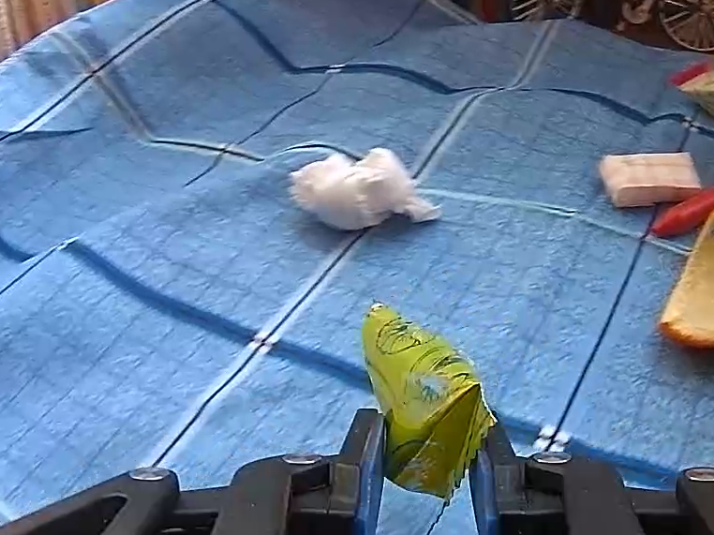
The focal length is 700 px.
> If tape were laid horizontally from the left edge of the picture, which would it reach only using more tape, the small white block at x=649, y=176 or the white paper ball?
The small white block
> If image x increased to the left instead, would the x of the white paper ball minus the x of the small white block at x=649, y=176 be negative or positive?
Positive
